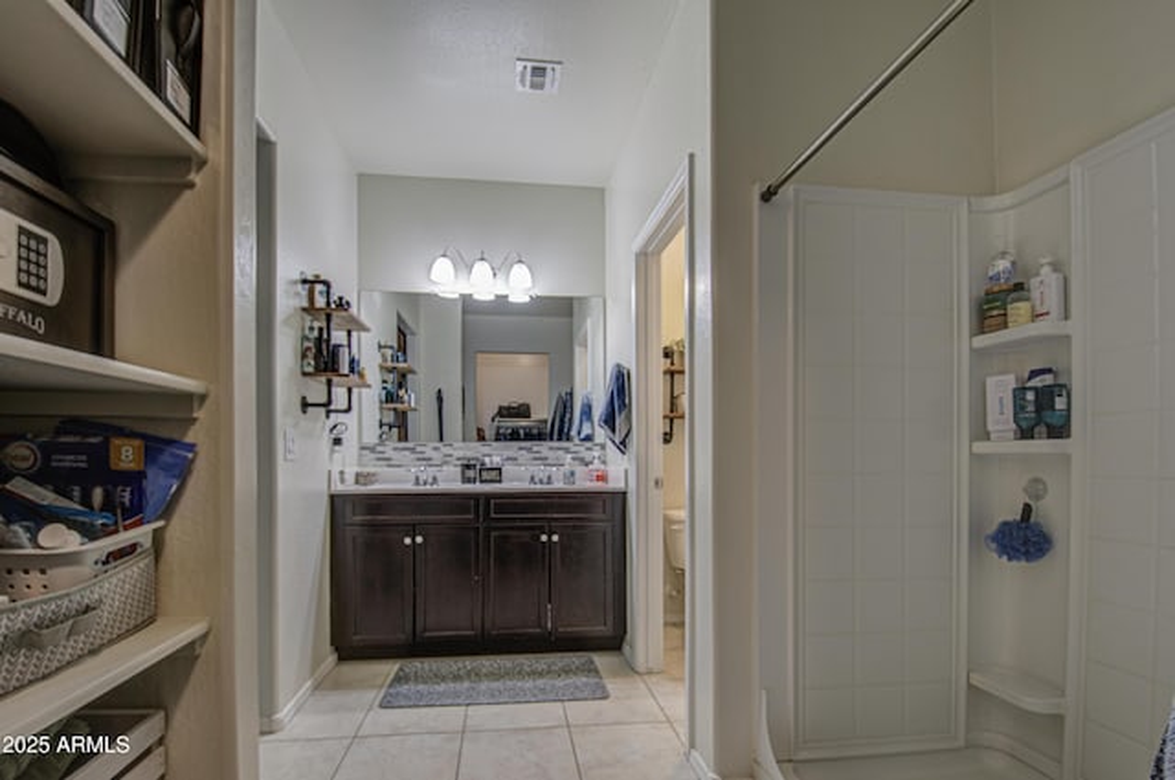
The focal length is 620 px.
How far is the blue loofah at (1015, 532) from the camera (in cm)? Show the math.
Opposite edges: (998, 557), (1042, 524)
True span: about 17.1 cm
Apparent span = sqrt((1042 - 998)^2 + (557 - 524)^2) = 55 px
Depth = focal length * true span / apparent span = 620 * 17.1 / 55 = 192.8 cm
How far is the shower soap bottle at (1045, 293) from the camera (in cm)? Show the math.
Opposite edges: (1046, 257), (1048, 320)
True span: about 19.3 cm
Apparent span = sqrt((1048 - 1046)^2 + (320 - 257)^2) = 63 px
Depth = focal length * true span / apparent span = 620 * 19.3 / 63 = 189.9 cm
